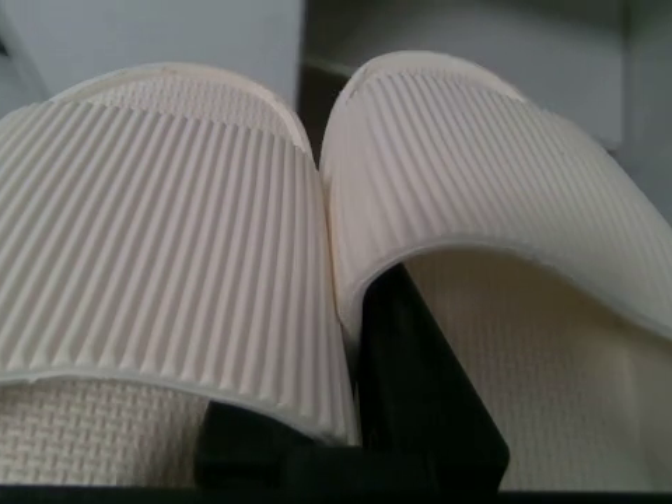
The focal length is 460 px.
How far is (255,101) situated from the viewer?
14.7 centimetres

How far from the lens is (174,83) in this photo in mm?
144

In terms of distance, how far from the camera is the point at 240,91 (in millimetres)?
149

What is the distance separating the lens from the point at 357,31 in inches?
18.03

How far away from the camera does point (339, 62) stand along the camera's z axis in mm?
436

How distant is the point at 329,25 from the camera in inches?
18.06
